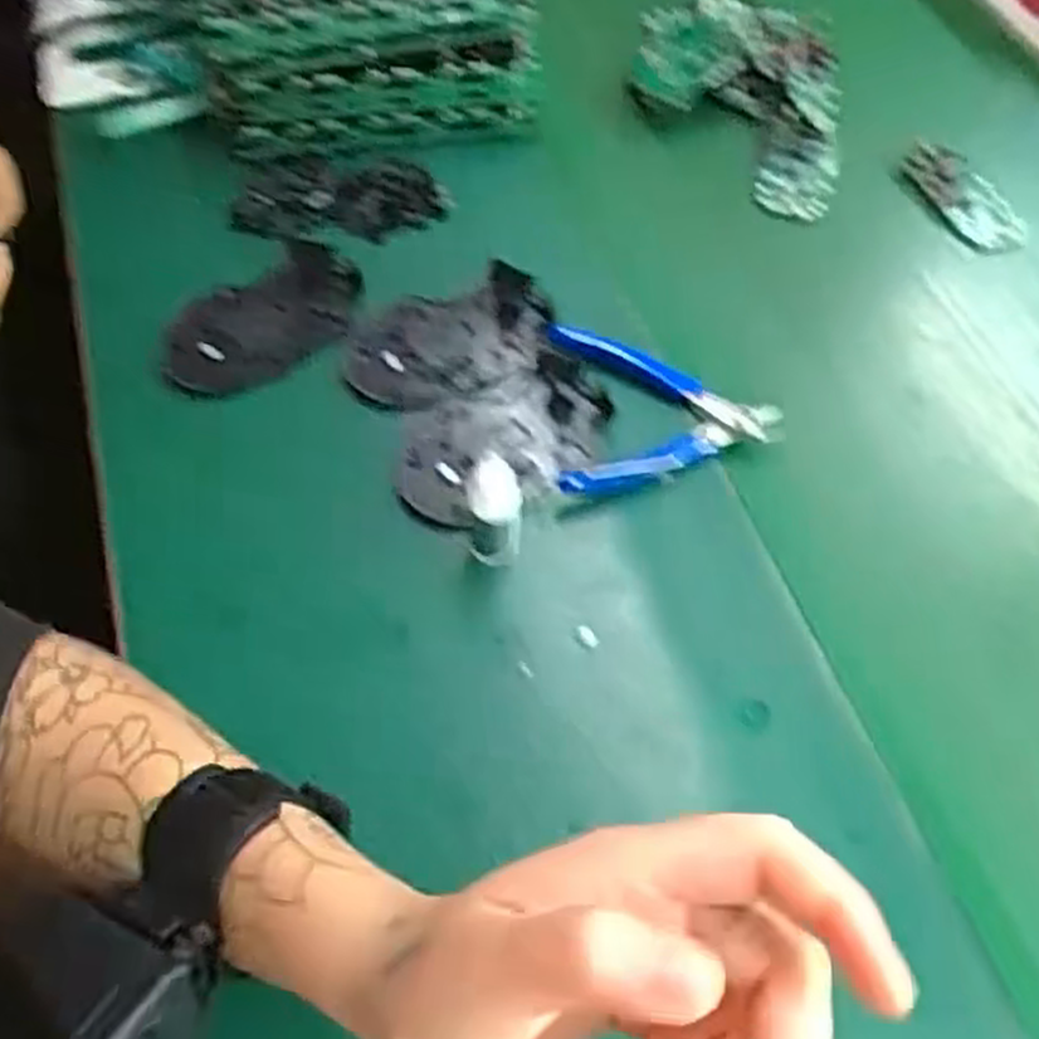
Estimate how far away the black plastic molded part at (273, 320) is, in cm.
55.3
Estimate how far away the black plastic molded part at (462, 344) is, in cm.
54.8
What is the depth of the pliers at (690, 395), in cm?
52.5
